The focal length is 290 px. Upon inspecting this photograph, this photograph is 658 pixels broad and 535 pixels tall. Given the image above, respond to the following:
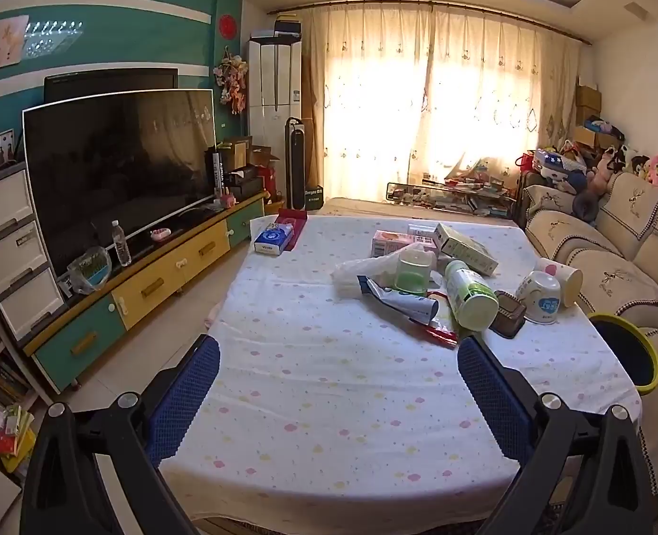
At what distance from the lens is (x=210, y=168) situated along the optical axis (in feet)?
6.522

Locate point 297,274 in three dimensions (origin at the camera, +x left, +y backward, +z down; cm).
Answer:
(5.2, -48.1, 1.1)

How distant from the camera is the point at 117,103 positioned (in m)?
1.092

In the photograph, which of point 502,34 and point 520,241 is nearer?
point 520,241

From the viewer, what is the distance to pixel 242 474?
0.196m

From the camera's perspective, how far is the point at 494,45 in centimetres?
187.7

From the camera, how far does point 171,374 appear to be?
77 mm

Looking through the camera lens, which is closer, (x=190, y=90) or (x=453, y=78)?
(x=190, y=90)

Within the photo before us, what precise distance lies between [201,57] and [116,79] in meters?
0.994

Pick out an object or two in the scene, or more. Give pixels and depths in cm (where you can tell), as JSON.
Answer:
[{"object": "yellow-rimmed black bin", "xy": [632, 355]}, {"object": "tissue pack", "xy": [274, 237], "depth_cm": 54.7}, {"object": "brown square lid", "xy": [508, 314], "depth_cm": 33.5}, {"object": "clear green cup", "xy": [413, 271]}, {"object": "low cabinet", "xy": [147, 287], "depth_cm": 131.4}, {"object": "white dotted cloth", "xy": [318, 402], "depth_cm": 26.8}]

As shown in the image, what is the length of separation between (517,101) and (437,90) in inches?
33.23

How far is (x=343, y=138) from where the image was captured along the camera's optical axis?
9.337 ft

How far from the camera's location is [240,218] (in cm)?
206.2

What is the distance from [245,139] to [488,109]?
2314 millimetres

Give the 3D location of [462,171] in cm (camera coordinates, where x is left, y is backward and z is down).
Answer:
(-135.3, -263.7, -97.2)

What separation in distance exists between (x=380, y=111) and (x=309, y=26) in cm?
125.1

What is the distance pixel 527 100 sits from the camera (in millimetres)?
2046
